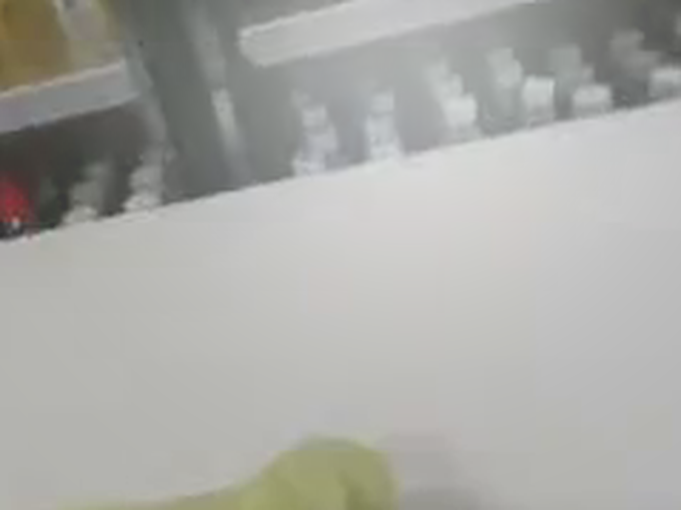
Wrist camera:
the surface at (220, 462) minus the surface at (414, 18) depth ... -631mm
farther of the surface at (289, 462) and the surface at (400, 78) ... The surface at (400, 78)
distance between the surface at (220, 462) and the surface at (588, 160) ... 217mm
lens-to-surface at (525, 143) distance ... 442mm
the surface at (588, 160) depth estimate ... 415mm
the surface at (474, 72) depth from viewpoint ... 1095mm
